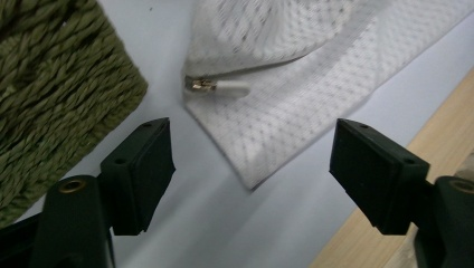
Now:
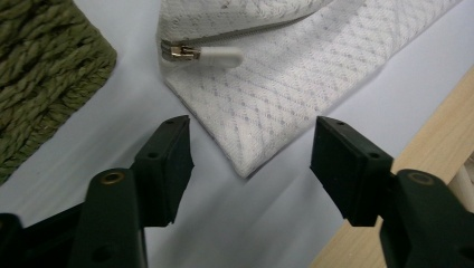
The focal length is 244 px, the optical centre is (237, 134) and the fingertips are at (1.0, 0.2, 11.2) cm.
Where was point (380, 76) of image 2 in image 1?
[366, 105]
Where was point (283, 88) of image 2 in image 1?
[284, 114]
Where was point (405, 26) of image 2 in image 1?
[386, 63]
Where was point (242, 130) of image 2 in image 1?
[249, 148]
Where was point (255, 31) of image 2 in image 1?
[261, 68]
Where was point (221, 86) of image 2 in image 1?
[232, 111]
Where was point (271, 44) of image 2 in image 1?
[274, 77]
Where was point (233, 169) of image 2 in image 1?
[240, 181]
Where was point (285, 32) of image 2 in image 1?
[286, 68]
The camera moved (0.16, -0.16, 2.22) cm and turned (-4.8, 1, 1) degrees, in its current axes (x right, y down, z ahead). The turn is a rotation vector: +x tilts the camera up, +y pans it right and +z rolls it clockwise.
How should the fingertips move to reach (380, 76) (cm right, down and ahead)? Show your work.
Match in image 1: (366, 105)
Lens distortion: small
With the camera's turn undone = (366, 105) rotated by (4.8, -1, -1) degrees = (362, 82)
Disparity in x = 362 - 380 = -18 px
Pixels from centre = 362 - 237 = 125 px
Depth = (focal length * move right - pixels from centre * move ahead) / disparity = (244 * 0.16 - 125 * 2.22) / (-18) = (39.04 - 277.5) / (-18) = -238.46 / (-18) = 13.2 cm
Right of the camera = (x - centre x) * depth / focal length = (380 - 237) * 13.2 / 244 = 7.7 cm
Down from the camera = (y - centre y) * depth / focal length = (76 - 134) * 13.2 / 244 = -3.1 cm
From the fingertips = (right, down, depth) - fingertips = (7.7, -3.1, 13.2) - (1.0, 0.2, 11.2) = (6.7, -3.3, 2.0) cm
Would closing now pinch that exact spot? no
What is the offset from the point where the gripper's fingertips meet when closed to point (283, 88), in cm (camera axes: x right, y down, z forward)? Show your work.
Match in image 1: (284, 114)
Lens distortion: small
With the camera's turn undone = (284, 114) rotated by (4.8, -1, -1) degrees = (280, 93)
Disparity in y = 93 - 88 = 5 px, too small to triangulate
Depth by eye: about 12.3 cm
Right of the camera = (x - centre x) * depth / focal length = (283 - 237) * 12.3 / 244 = 2.3 cm
Down from the camera = (y - centre y) * depth / focal length = (88 - 134) * 12.3 / 244 = -2.3 cm
From the fingertips = (right, down, depth) - fingertips = (2.3, -2.3, 12.3) - (1.0, 0.2, 11.2) = (1.3, -2.5, 1.1) cm
Would closing now pinch that exact spot? no
